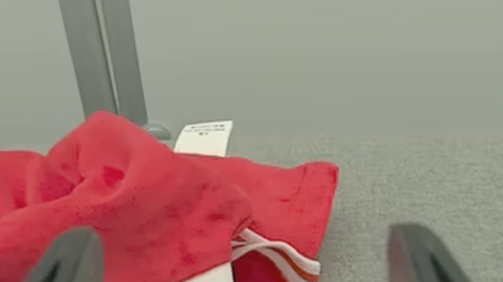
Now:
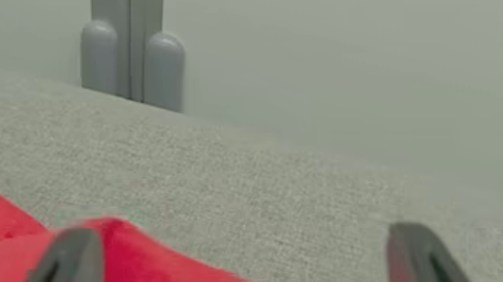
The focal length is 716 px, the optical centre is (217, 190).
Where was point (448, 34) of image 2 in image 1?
[377, 57]
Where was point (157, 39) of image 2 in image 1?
[145, 128]
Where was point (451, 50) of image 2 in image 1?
[384, 69]
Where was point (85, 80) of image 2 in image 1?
hidden
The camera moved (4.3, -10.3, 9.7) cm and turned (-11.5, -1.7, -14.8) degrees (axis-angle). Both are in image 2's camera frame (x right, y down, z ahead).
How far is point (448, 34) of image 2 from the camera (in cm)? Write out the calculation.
Match in image 1: (377, 57)
Lens distortion: small
Corrected for the turn = (377, 57) rotated by (11.5, 1.7, 14.8) degrees = (458, -47)
Parallax in y = -47 - 34 = -81 px
Pixels from centre = -47 - 190 = -237 px
Depth = (focal length × move down - pixels from centre × move ahead) / parallax = (716 × (-10.3) - (-237) × 9.7) / (-81) = (-7374.8 - (-2298.9)) / (-81) = -5075.9 / (-81) = 62.7 cm
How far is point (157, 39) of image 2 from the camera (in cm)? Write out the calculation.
Match in image 1: (145, 128)
Lens distortion: small
Corrected for the turn = (145, 128) rotated by (11.5, 1.7, 14.8) degrees = (202, -34)
Parallax in y = -34 - 39 = -73 px
Pixels from centre = -34 - 190 = -224 px
Depth = (focal length × move down - pixels from centre × move ahead) / parallax = (716 × (-10.3) - (-224) × 9.7) / (-73) = (-7374.8 - (-2172.8)) / (-73) = -5202 / (-73) = 71.3 cm
